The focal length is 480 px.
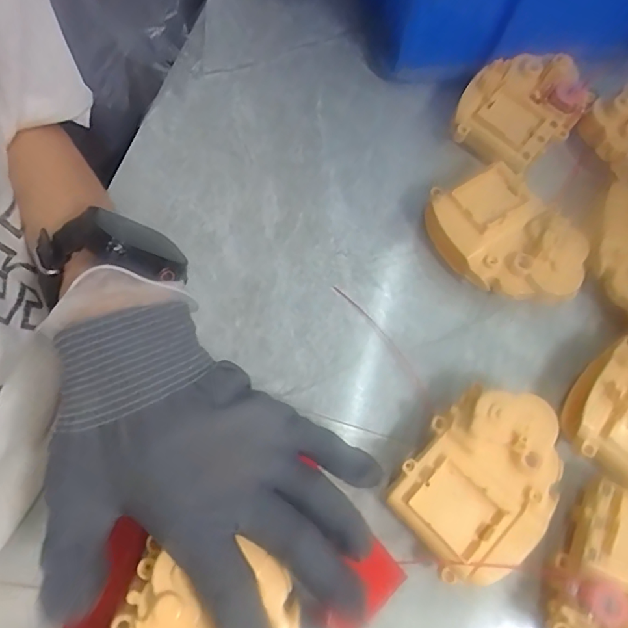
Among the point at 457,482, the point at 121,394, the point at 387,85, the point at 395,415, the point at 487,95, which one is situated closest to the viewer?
the point at 121,394

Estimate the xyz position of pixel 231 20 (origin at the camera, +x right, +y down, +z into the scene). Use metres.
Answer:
(-0.067, -0.239, 0.393)

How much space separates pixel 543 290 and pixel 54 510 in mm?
280

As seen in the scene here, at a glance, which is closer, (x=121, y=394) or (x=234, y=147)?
(x=121, y=394)

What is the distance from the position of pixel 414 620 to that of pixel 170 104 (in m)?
0.374

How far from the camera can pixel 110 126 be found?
1.151 ft

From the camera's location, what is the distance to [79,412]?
191 mm

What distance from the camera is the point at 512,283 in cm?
29.6

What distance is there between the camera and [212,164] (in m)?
0.345

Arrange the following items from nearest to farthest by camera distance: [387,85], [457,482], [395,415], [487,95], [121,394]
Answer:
[121,394] → [457,482] → [395,415] → [487,95] → [387,85]

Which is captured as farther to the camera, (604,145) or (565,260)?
(604,145)

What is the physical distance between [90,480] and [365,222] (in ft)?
0.759

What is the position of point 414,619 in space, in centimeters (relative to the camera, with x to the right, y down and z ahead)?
(5.4, 16.3, 25.7)

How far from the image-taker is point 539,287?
294mm

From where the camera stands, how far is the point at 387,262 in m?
0.327

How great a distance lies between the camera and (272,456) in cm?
21.3

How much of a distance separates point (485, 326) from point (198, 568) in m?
0.220

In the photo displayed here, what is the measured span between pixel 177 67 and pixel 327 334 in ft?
0.768

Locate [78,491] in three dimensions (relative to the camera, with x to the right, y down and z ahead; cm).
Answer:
(-9.4, 7.1, 19.2)

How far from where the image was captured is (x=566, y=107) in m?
0.338

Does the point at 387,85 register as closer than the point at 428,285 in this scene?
No

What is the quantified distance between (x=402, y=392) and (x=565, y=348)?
0.116 m

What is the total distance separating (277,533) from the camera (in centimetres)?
19.4
